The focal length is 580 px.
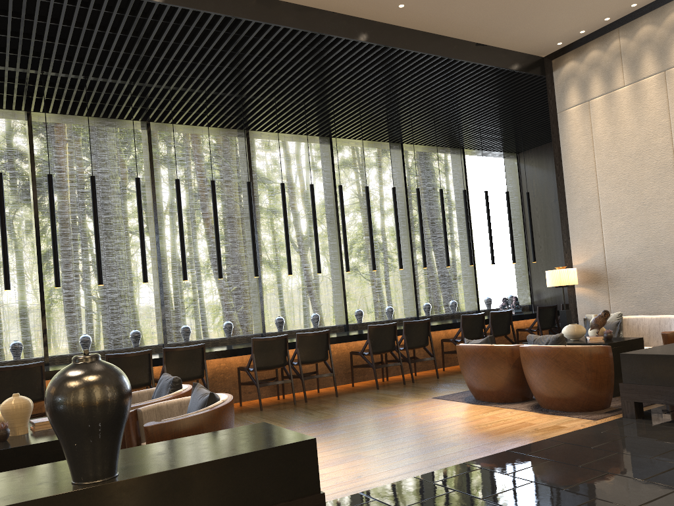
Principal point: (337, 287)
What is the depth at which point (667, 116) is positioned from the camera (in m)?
6.49

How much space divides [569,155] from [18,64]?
658cm

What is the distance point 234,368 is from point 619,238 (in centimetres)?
500

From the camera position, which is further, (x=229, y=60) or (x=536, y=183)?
(x=536, y=183)

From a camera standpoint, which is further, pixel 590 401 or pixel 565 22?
pixel 565 22

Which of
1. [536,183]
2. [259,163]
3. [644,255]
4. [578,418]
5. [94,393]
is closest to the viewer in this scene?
[94,393]

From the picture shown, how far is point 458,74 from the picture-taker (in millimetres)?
7505

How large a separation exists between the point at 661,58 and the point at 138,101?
655 centimetres

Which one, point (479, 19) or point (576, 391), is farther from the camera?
point (479, 19)

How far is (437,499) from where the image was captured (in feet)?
10.3

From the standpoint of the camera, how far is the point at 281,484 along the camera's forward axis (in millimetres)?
2492

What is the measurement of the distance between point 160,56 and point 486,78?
4.19 meters

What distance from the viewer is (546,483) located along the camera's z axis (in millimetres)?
3265

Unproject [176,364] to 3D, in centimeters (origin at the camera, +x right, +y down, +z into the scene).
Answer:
(-173, 82, 625)

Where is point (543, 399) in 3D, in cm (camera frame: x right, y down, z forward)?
(185, 100, 523)

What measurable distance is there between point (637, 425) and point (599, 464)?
1.11 metres

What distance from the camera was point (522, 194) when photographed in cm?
1206

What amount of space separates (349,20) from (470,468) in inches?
189

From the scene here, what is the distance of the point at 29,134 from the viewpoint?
294 inches

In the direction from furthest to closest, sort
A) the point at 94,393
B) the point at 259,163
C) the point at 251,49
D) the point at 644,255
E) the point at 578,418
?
the point at 259,163
the point at 644,255
the point at 251,49
the point at 578,418
the point at 94,393

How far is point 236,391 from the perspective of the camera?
7364mm

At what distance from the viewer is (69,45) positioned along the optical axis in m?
5.95

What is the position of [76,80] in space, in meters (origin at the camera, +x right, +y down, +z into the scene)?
(-3.03, -2.41, 6.76)
